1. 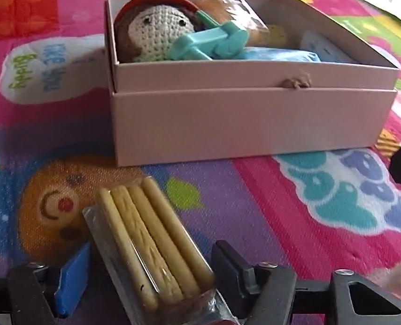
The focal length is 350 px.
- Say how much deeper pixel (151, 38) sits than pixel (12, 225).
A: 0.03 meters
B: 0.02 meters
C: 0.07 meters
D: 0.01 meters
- C
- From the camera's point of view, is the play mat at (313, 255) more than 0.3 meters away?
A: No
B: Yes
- A
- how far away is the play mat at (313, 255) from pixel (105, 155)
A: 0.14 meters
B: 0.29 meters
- A
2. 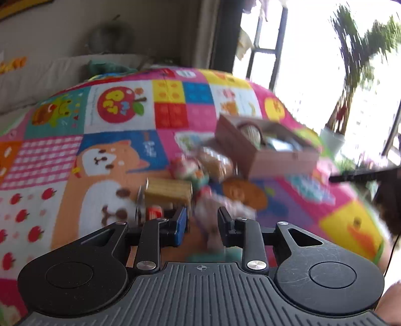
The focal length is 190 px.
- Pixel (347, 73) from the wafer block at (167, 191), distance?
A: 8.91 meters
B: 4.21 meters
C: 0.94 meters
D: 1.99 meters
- D
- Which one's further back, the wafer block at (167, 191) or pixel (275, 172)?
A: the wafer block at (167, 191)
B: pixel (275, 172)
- B
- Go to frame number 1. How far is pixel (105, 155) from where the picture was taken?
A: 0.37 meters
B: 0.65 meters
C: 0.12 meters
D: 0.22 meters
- D
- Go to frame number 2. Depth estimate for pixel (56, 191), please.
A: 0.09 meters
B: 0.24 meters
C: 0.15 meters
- B
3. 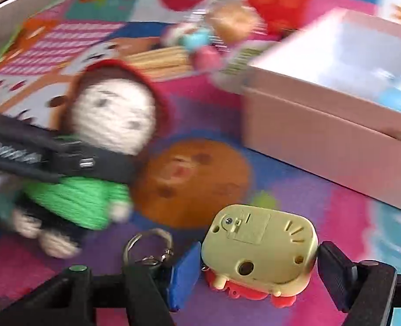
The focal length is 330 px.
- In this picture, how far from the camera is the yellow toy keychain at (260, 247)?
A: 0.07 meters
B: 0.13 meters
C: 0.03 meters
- B
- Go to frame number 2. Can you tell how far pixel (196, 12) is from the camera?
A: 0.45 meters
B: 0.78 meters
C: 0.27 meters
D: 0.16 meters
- B
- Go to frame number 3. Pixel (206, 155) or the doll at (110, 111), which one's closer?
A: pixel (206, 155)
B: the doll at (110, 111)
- B
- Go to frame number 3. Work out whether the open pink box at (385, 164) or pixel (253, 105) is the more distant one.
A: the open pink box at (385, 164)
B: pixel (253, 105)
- B
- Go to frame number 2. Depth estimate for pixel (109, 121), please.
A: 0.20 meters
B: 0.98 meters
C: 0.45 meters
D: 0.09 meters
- C
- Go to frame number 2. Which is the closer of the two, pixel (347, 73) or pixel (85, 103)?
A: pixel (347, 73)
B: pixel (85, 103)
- B
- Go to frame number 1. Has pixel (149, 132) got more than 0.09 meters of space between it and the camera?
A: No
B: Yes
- B
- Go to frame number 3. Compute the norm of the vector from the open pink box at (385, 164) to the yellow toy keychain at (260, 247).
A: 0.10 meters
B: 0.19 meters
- A
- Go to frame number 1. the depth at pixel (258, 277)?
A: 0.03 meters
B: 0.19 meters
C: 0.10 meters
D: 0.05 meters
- C
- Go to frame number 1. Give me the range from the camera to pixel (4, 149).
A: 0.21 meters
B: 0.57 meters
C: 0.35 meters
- A
